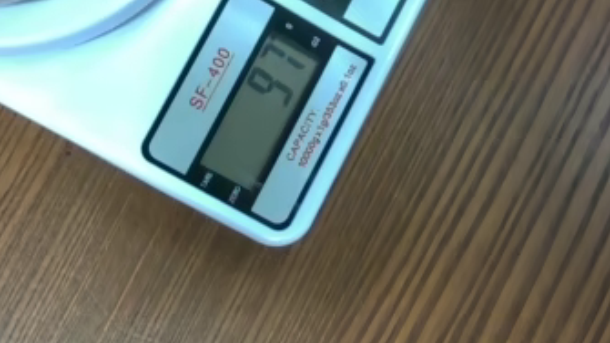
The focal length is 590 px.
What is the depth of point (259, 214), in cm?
19.8
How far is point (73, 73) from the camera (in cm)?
19.6
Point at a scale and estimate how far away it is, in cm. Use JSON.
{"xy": [203, 59], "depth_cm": 19.8}
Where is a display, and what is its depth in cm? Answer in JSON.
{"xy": [270, 93], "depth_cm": 20.0}
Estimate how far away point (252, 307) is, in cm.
21.4
